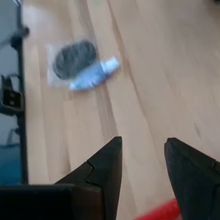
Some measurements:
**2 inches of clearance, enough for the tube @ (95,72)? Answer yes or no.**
yes

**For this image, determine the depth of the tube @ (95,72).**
13 inches

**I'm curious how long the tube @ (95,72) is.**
4 inches

